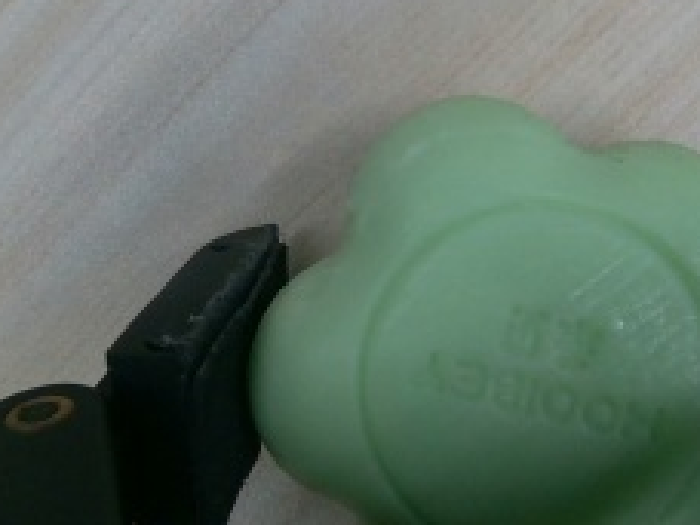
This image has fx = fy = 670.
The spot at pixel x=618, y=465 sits 7 cm from the camera.
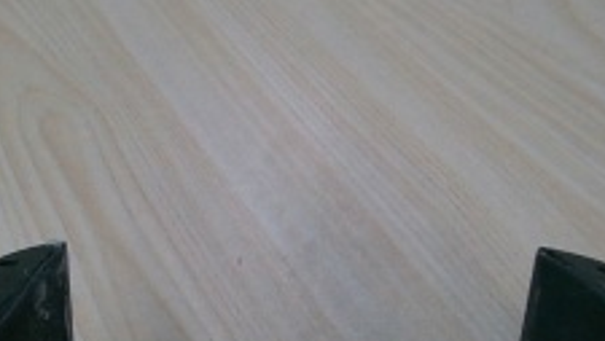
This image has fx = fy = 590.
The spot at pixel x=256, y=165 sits 17 cm from the camera.
